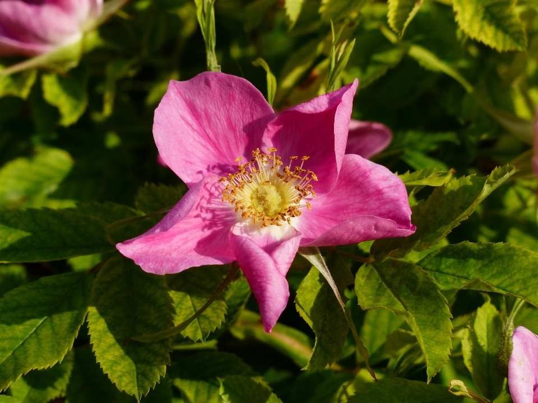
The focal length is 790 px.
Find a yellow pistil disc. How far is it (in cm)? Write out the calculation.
Pixel: (269, 188)
Edges: (223, 190), (312, 188)
Size in pixels = sqrt((312 - 223)**2 + (190 - 188)**2) = 89 px
Actual size ~ 1.7 cm
Depth = focal length * actual size / size in pixels = 790 * 1.7 / 89 = 15.1 cm
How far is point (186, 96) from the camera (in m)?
0.133
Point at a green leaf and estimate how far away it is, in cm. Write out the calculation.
Pixel: (442, 213)
Edges: (376, 259), (511, 166)
Size in pixels = sqrt((511 - 376)**2 + (259 - 166)**2) = 164 px
Actual size ~ 2.6 cm
Depth = focal length * actual size / size in pixels = 790 * 2.6 / 164 = 12.5 cm
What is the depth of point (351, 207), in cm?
13.1
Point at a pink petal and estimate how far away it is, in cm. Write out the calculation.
Pixel: (209, 124)
Edges: (159, 153), (261, 95)
Size in pixels = sqrt((261 - 159)**2 + (153 - 95)**2) = 117 px
Actual size ~ 2.0 cm
Depth = focal length * actual size / size in pixels = 790 * 2.0 / 117 = 13.5 cm
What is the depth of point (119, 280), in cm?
13.4
